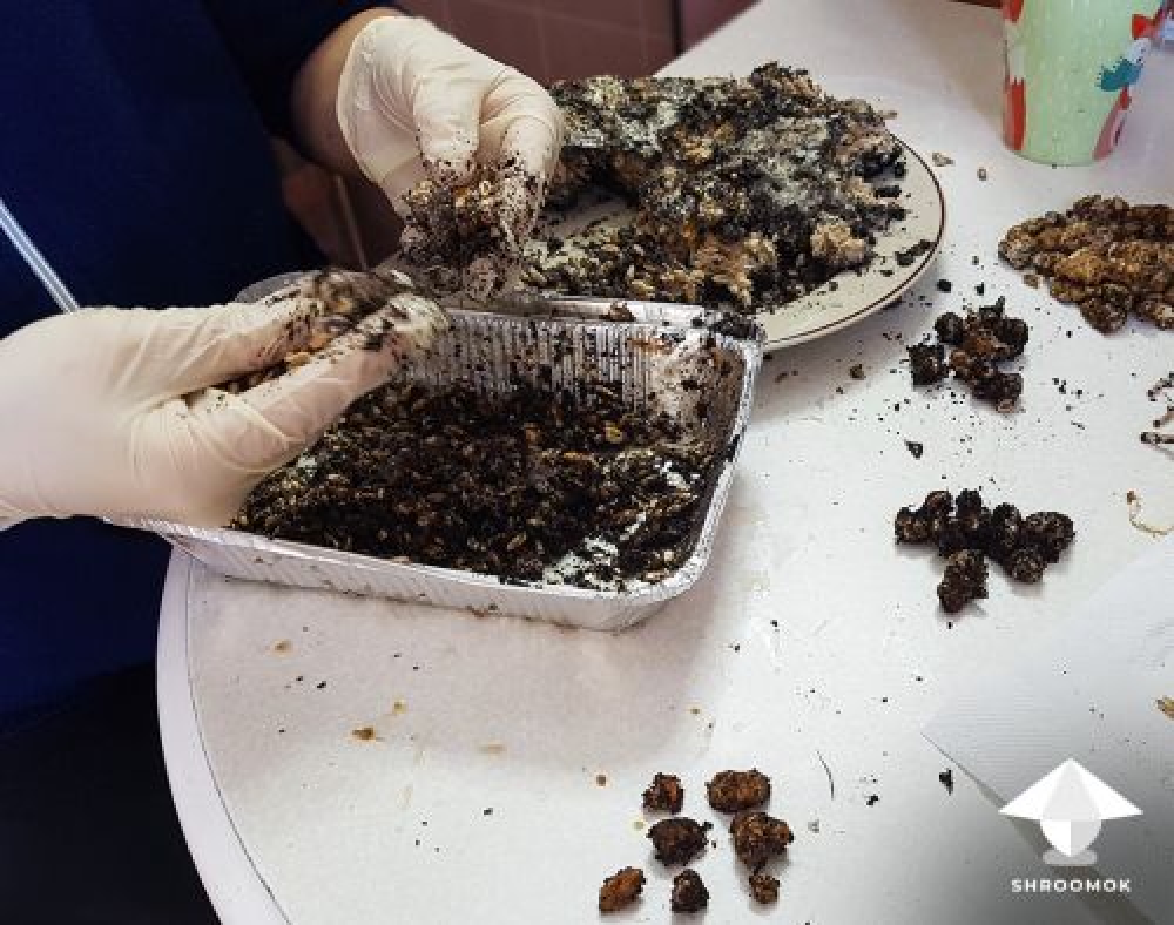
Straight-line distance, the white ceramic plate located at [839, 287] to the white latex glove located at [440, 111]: 7 inches.
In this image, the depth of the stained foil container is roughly 22 inches.
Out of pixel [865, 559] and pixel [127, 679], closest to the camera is pixel [865, 559].
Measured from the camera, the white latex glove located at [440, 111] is 22 inches away.
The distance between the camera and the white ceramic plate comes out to 23 inches.
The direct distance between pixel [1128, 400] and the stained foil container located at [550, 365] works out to 9 inches.
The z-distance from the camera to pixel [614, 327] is 22 inches.
